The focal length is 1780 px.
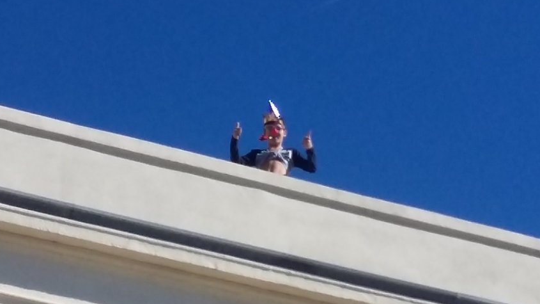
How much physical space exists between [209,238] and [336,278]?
1017 mm

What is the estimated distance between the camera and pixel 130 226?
13.2 metres

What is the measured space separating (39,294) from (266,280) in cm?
169

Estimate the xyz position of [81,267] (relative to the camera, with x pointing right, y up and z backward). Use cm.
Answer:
(-138, -84, -1299)

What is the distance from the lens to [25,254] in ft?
42.3

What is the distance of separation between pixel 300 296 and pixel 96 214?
1642 millimetres

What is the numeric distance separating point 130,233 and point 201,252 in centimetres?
54

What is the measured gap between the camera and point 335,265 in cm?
1354

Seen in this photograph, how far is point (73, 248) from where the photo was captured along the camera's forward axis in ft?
42.6

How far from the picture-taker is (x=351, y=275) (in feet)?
44.4

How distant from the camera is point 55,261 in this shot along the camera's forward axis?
1295 centimetres

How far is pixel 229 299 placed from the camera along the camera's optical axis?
13.2 meters

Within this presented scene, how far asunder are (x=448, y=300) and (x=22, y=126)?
356cm

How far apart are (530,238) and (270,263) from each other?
245 centimetres

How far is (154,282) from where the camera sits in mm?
13085

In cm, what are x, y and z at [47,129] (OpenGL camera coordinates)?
(-173, 17, -1382)

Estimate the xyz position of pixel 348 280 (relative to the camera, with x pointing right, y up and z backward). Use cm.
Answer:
(60, -97, -1351)

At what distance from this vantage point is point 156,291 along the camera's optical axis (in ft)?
42.8
